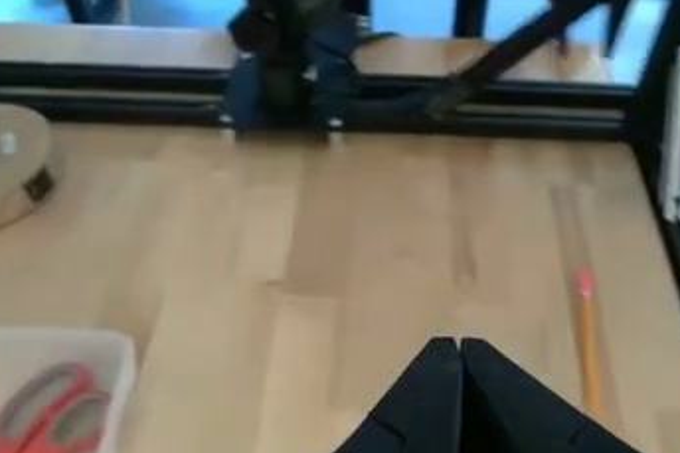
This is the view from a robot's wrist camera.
(1) What advance is still needed to bring the fingertips level with the red-handled scissors near (48,436)?
Solution: About 10.3 inches.
(2) Left of the end effector or right of it, where's the orange pencil near (588,351)?
Solution: Right.
(3) 20 inches forward along the gripper axis — would that still leave it short of the orange pencil near (588,351)? (yes/no)
Solution: No.
(4) How far is the red-handled scissors near (48,436) displaced sideways from the gripper fingers?
Solution: 9.7 inches to the left.
(5) In the robot's wrist image, does the tool tip move up or down to aim at the red-handled scissors near (48,436)?
Solution: Down.
